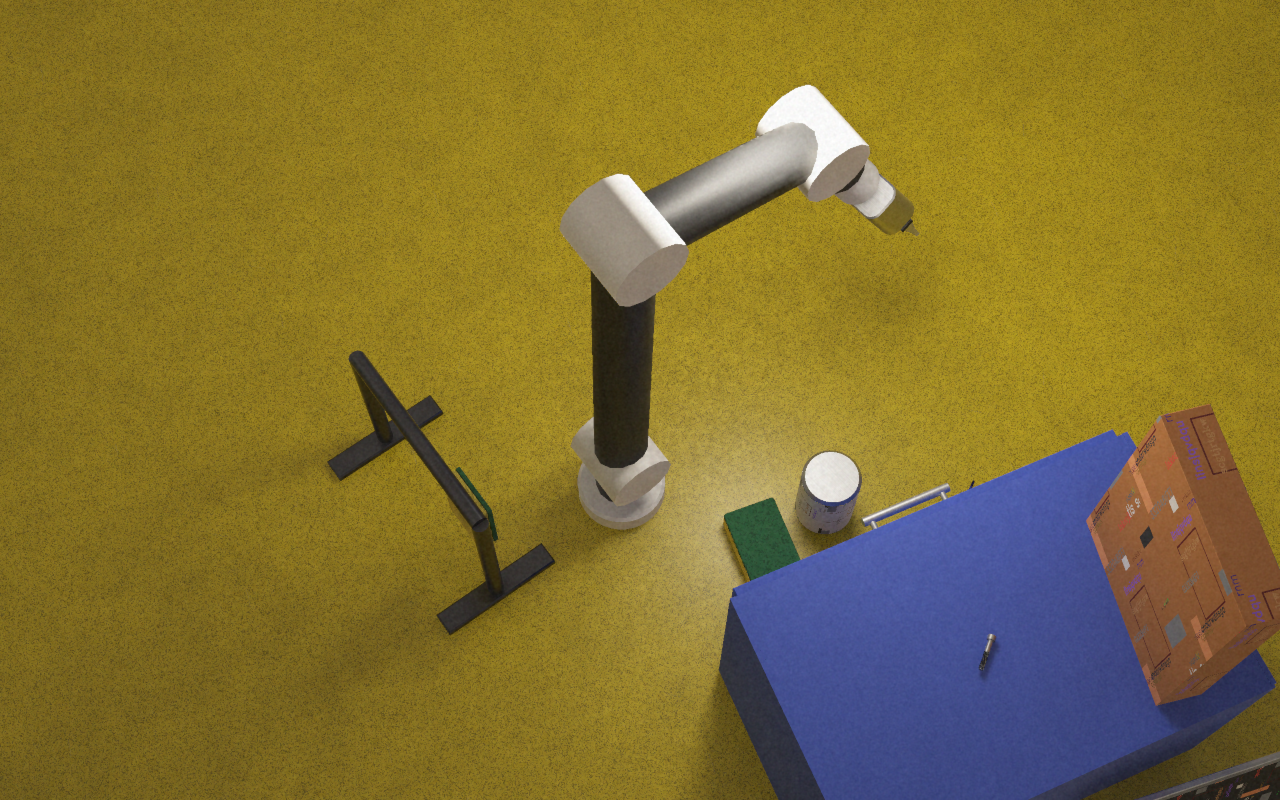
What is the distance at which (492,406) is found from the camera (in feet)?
7.365

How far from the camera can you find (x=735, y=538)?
2.137 m

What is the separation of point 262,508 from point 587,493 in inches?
16.53

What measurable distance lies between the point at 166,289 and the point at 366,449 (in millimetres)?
376

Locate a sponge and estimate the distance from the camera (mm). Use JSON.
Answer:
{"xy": [760, 538], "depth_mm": 2137}

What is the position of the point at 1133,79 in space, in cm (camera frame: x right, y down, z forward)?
(71.0, -46.1, 245.2)

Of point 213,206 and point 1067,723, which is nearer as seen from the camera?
point 1067,723

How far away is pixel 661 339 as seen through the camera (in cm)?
228.4

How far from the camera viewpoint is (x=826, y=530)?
215.4cm

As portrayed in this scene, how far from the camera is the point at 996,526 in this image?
1.863 metres

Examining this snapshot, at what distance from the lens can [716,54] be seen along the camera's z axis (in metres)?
2.470

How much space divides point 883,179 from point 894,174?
1.542ft

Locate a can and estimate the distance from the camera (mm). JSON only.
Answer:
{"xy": [827, 492], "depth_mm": 2078}

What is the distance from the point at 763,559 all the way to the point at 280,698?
619 mm

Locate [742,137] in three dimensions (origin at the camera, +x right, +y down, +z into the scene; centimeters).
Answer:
(14.5, -37.2, 241.3)

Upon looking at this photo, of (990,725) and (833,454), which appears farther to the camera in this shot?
(833,454)

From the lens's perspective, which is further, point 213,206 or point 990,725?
point 213,206

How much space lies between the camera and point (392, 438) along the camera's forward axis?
2213 mm

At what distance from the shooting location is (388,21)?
8.185ft
